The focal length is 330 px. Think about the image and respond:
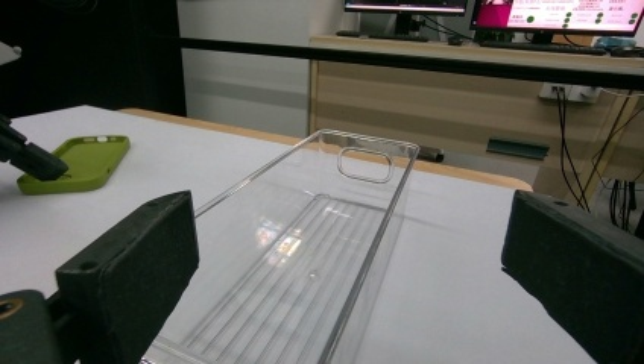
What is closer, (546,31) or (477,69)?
(477,69)

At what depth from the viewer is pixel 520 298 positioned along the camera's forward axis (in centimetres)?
23.7

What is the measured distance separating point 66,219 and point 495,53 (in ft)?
4.51

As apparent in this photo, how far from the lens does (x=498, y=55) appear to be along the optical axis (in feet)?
3.95

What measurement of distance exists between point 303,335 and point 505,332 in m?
0.13

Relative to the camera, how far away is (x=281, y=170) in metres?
0.27

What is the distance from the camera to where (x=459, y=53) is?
1.26 metres

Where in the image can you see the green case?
(76, 163)

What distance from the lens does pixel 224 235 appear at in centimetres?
20.9

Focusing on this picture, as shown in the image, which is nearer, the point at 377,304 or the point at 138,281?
the point at 138,281

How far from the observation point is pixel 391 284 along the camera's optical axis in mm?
243

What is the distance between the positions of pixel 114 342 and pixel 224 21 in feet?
5.80

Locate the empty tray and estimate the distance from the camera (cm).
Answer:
(365, 140), 31.9 cm

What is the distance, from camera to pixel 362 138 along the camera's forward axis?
31.9 cm

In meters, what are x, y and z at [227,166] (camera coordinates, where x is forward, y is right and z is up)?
(0.426, -0.120, 0.021)

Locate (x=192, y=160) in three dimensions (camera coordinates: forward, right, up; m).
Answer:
(0.436, -0.170, 0.030)

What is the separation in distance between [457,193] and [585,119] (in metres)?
1.17

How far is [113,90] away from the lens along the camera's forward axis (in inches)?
58.92

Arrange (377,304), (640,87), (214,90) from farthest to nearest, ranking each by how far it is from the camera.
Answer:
(214,90) > (640,87) > (377,304)
